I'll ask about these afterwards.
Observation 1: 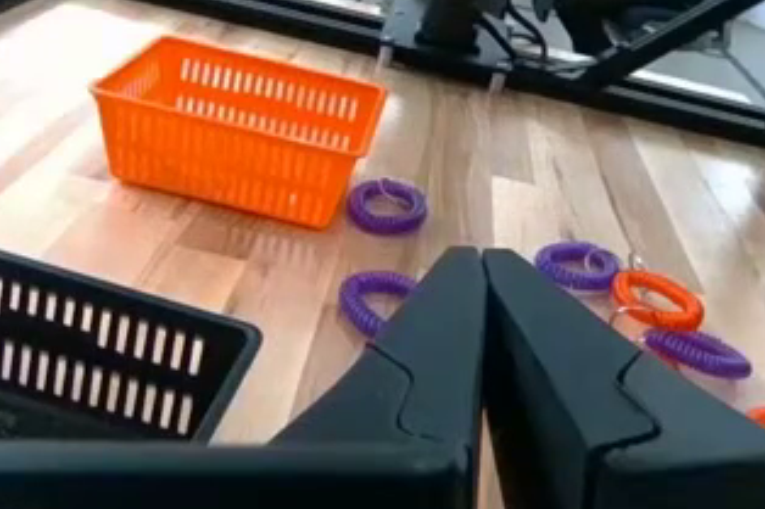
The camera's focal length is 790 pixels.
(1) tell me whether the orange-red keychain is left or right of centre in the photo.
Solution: Right
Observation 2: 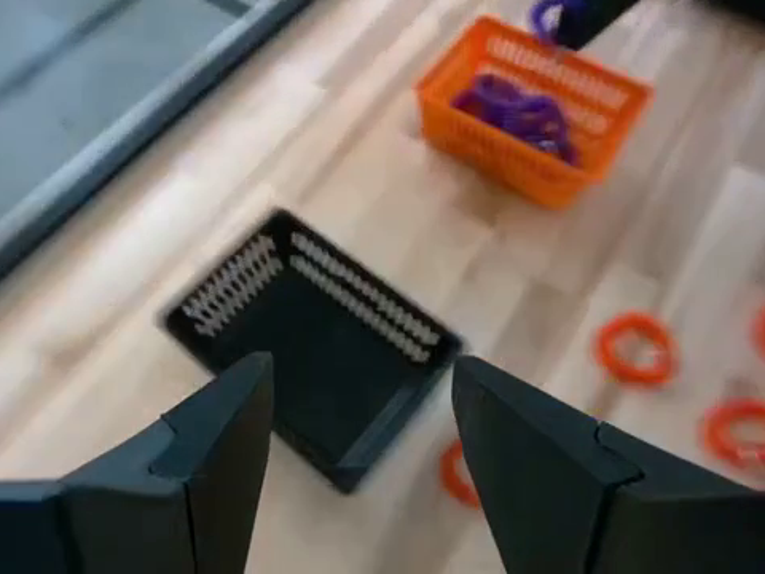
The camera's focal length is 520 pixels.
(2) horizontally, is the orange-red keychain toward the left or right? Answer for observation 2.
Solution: Right
